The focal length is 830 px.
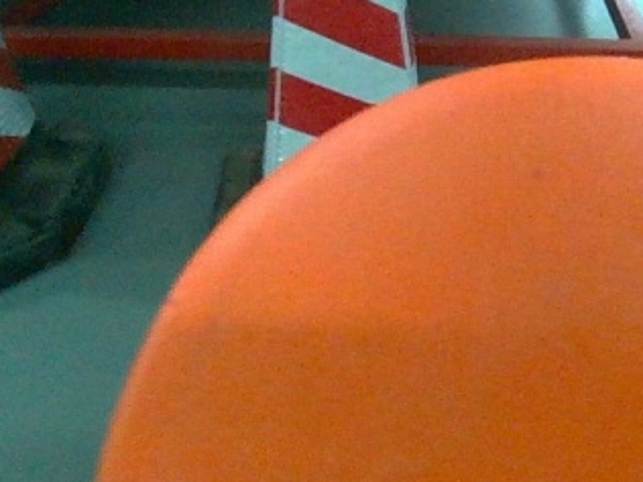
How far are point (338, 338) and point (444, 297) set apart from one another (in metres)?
0.010

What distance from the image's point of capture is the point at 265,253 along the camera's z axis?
8.5 cm

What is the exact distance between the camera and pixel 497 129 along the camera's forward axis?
0.087 metres

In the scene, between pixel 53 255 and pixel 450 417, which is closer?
pixel 450 417

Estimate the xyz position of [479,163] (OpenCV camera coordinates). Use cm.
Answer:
(1.6, -0.8, 8.4)

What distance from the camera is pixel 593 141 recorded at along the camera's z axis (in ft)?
0.273

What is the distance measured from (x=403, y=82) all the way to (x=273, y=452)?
92.3 cm

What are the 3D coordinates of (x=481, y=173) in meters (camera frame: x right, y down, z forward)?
(0.016, -0.007, 0.083)

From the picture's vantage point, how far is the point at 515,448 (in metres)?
0.067

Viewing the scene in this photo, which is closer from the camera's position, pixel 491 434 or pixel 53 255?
pixel 491 434

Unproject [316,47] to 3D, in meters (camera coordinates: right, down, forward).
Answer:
(-0.006, -0.225, 0.945)

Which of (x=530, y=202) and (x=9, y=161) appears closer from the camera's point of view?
(x=530, y=202)

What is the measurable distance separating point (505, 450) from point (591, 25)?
5.914 ft

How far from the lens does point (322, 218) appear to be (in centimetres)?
8.5

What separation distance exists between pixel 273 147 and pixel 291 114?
0.051 metres

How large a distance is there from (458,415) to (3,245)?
1.051 meters

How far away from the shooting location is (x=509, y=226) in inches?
3.08

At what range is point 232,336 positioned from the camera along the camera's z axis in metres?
0.080

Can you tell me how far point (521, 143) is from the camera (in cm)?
8.5

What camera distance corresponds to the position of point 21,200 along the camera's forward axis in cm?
110.5
